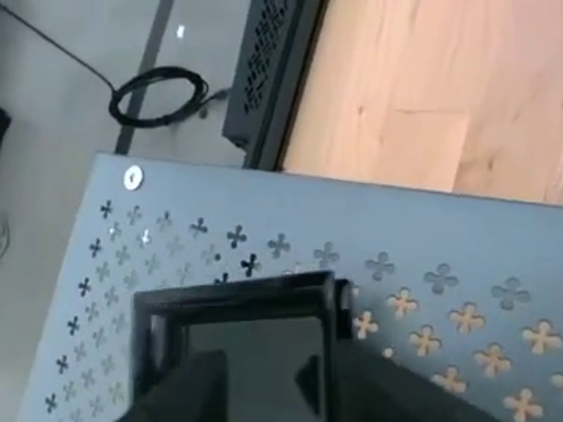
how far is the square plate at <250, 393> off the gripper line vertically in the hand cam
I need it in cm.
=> Target offset 2 centimetres down.
